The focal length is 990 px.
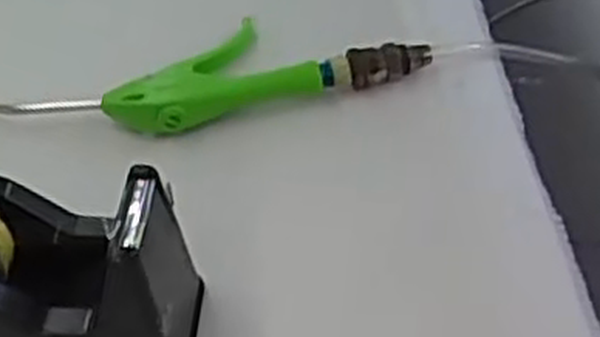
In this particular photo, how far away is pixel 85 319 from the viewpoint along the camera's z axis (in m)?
0.429

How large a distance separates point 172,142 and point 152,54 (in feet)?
2.842

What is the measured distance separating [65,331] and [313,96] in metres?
0.216

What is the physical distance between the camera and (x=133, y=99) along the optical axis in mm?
558

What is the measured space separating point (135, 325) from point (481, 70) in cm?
27.3

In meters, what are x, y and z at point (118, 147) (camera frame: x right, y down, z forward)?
(-0.106, -0.012, 0.573)

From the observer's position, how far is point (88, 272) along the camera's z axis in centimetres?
44.4

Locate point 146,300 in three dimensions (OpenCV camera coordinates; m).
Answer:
(-0.065, 0.055, 0.417)

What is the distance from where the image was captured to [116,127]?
1.862 ft

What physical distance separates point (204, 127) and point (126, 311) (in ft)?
0.545

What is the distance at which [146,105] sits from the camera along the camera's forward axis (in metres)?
0.554

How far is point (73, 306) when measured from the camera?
17.23 inches

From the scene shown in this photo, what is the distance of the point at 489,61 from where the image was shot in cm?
59.3

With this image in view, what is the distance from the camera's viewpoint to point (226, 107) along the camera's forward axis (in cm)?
56.5

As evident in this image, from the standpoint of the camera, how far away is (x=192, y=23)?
1.366m

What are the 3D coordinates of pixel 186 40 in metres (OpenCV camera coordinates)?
(-0.161, -0.180, 1.384)

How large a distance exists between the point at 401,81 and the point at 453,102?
0.032 metres

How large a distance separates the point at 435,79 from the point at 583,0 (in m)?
1.490
